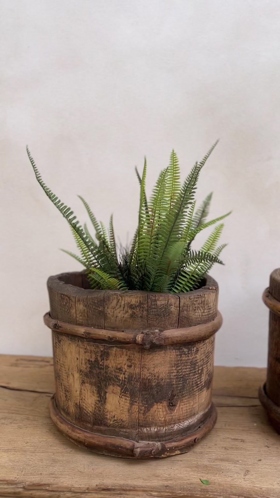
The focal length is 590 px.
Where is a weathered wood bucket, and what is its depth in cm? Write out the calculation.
Pixel: (132, 366)
Opposite edges: (69, 274), (187, 450)
Span in the image = √((187 - 69)² + (450 - 274)²) = 212 px
True span ≈ 33.6 cm
Depth = focal length · true span / span in the image = 590 · 33.6 / 212 = 93.5 cm
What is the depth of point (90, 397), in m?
0.938
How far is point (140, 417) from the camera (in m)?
0.923
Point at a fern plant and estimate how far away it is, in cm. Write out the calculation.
Pixel: (151, 236)
Opposite edges: (64, 251), (222, 224)
Span in the image = √((222 - 64)² + (251 - 224)²) = 160 px
True span ≈ 26.1 cm
Depth = focal length · true span / span in the image = 590 · 26.1 / 160 = 96.2 cm
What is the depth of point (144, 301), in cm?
89.8
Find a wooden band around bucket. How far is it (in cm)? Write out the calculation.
Pixel: (139, 335)
Opposite edges: (45, 323), (212, 333)
Span in the image = √((212 - 45)² + (333 - 323)²) = 167 px
True span ≈ 26.0 cm
Depth = focal length · true span / span in the image = 590 · 26.0 / 167 = 91.9 cm
